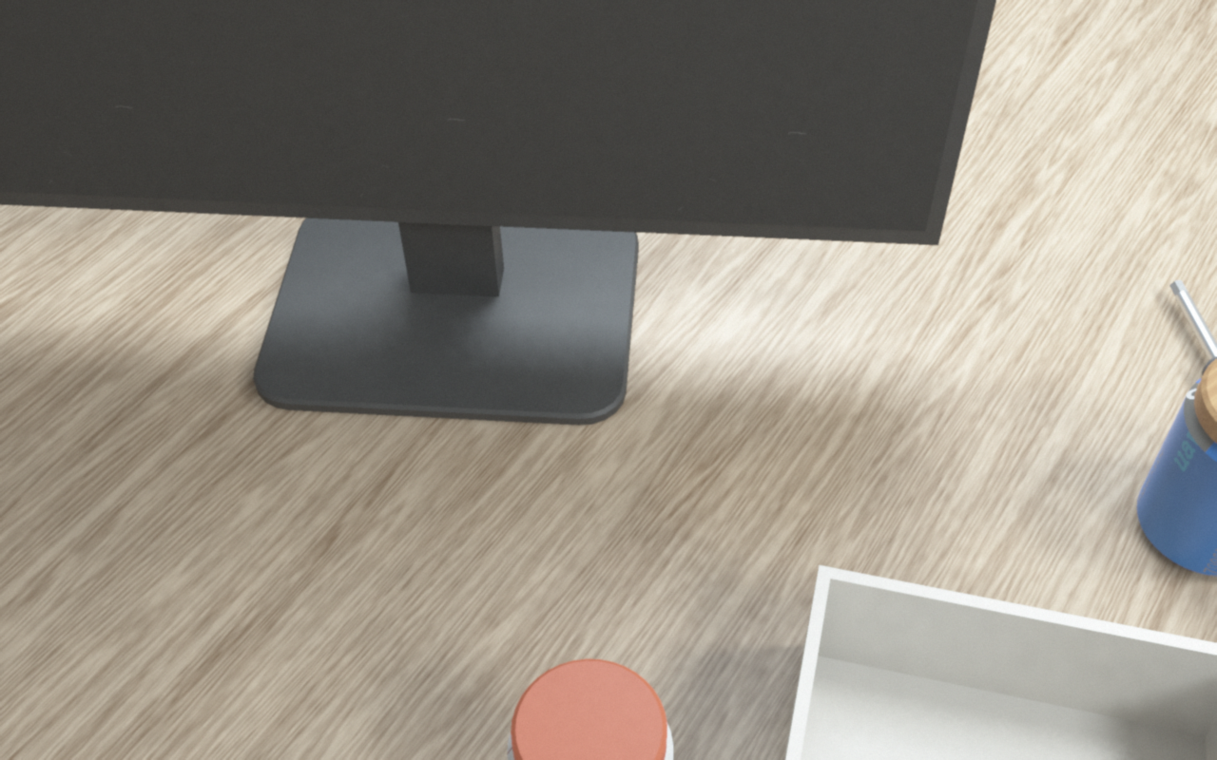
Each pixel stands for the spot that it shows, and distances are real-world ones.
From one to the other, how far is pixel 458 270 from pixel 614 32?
0.676 ft

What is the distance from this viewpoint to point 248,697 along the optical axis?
0.683 meters

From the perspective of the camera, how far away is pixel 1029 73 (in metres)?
0.996

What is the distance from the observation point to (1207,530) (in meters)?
0.691

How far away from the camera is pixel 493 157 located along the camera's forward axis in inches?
29.36

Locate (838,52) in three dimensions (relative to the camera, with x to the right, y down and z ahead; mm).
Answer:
(113, -161, 677)

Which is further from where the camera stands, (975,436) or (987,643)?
(975,436)

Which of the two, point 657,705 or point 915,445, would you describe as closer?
point 657,705

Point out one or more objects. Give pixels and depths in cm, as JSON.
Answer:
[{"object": "monitor", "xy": [485, 158], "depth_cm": 74.7}]

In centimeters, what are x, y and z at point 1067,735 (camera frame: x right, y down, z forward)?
(22.0, 17.1, 66.1)

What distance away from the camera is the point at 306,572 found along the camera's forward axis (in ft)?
2.394

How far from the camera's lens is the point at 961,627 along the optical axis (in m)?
0.640

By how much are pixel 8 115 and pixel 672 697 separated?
1.552ft

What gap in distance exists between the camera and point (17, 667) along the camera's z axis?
695 millimetres

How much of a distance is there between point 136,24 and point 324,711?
35.8 centimetres

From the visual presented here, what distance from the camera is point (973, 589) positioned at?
2.355 ft

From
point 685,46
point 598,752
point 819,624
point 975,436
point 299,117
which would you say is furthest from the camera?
point 975,436

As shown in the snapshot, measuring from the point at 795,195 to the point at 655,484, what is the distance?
6.94 inches
